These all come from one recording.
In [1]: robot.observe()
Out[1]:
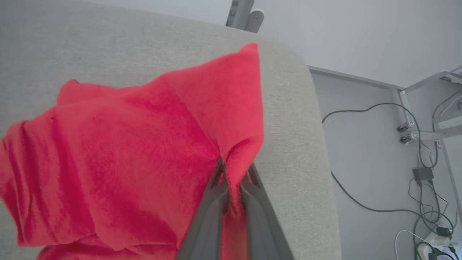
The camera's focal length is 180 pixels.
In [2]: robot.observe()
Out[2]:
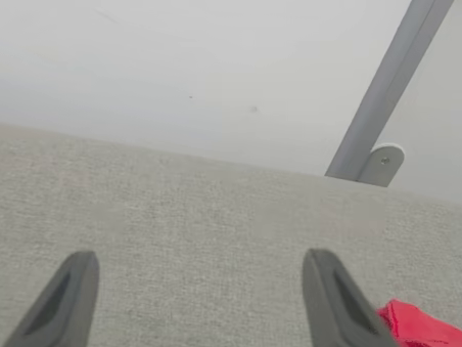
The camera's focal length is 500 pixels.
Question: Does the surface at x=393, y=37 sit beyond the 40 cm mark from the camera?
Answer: yes

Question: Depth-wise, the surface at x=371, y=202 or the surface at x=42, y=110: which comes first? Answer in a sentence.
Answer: It looks like the surface at x=371, y=202 is nearer.

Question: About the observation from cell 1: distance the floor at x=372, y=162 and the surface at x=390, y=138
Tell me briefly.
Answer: Looks like 18.1 cm.

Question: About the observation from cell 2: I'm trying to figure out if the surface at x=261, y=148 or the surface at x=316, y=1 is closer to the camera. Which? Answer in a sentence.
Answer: Pretty sure it's the surface at x=316, y=1.

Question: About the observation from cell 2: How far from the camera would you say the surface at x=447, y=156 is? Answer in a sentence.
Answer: It's 63.0 cm away.

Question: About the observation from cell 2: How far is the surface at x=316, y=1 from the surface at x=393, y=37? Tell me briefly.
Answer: About 8.8 cm.

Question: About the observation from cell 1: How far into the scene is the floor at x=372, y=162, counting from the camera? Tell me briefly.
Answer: Depth: 73.2 cm.

